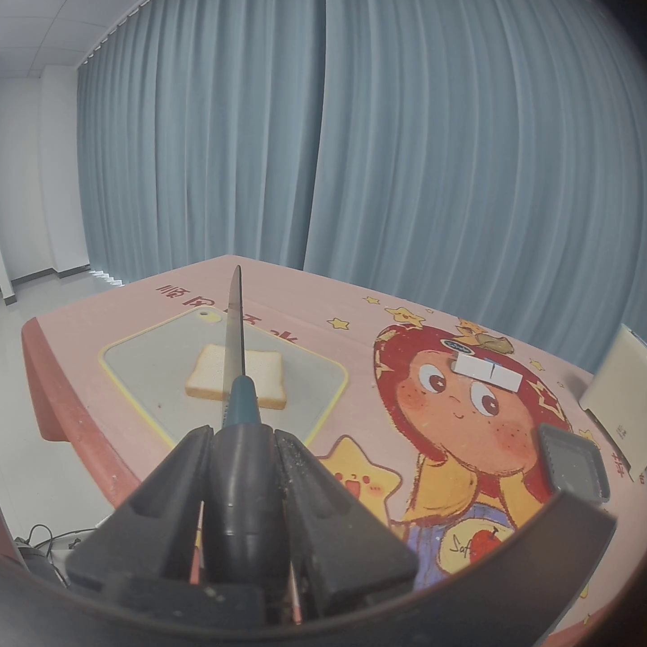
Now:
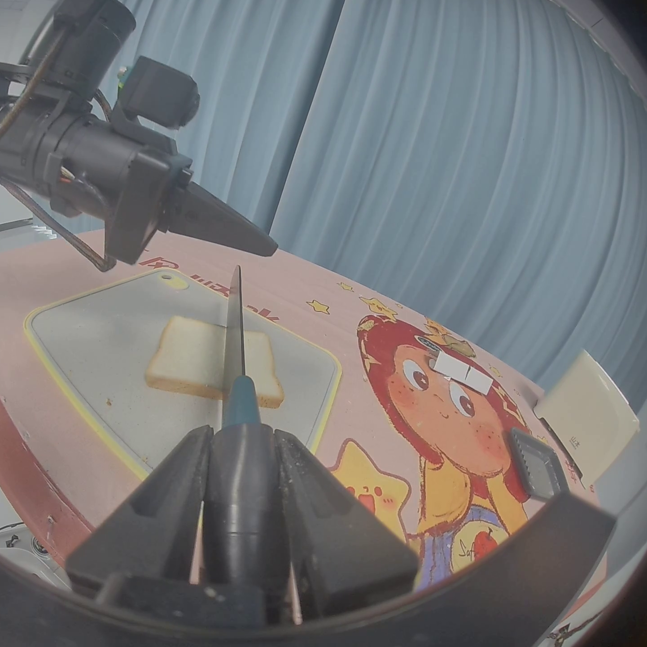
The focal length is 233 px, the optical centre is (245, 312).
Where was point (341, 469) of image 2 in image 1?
[331, 459]
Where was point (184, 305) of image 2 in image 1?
[217, 334]
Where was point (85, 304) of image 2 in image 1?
[142, 340]
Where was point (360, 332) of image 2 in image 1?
[378, 343]
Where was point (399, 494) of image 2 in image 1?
[388, 484]
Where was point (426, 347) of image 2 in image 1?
[453, 349]
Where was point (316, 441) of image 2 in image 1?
[311, 436]
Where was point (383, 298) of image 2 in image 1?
[412, 306]
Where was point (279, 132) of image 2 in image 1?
[298, 159]
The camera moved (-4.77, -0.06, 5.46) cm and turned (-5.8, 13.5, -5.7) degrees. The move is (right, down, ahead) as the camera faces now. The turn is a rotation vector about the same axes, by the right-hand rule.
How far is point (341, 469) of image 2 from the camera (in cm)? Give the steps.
Same point in image 1: (331, 459)
Lens distortion: too large to triangulate
Estimated depth ≈ 13.5 cm
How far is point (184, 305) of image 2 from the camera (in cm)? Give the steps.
Same point in image 1: (217, 334)
Lens distortion: small
With the camera's turn undone = (217, 334) rotated by (5.8, -13.5, 5.7) degrees = (158, 305)
Disparity in x = 158 − 184 = -26 px
Pixels from centre = 158 − 245 = -87 px
Depth = (focal length × move right − pixels from centre × move ahead) / disparity = (233 × (-4.77) − (-87) × 5.46) / (-26) = (-1111.41 − (-475.02)) / (-26) = -636.39 / (-26) = 24.5 cm
